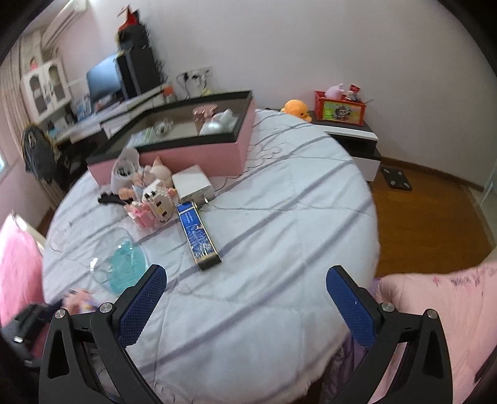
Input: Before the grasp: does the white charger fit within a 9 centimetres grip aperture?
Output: yes
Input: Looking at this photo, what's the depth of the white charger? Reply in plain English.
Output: Approximately 21.0 centimetres.
